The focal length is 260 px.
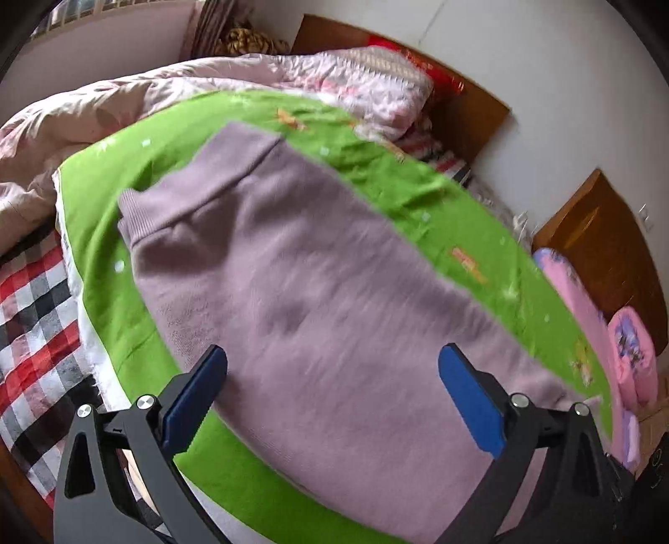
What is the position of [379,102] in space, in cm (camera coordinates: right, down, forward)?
(20.7, -76.8, 92.0)

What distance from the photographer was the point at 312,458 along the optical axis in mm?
105

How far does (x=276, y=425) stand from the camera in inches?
4.31

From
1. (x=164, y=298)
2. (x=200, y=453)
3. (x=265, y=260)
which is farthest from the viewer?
(x=265, y=260)

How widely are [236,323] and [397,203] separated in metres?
0.226

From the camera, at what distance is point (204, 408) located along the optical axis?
8.1 cm

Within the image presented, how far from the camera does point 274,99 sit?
32.0cm

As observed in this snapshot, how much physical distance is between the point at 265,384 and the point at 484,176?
69.75 inches

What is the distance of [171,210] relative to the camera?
0.138m

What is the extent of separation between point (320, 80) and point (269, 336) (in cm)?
132.3

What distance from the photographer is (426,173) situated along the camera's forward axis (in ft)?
1.188

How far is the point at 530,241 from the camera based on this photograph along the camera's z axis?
48.74 inches

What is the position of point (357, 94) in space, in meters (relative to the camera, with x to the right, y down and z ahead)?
(0.115, -0.832, 0.947)

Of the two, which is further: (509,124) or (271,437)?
(509,124)

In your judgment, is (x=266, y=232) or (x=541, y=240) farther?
(x=541, y=240)

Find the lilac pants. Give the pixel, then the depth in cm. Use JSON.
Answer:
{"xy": [318, 293], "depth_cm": 15.1}

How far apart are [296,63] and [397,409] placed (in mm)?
1531

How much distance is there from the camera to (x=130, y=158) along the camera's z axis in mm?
183
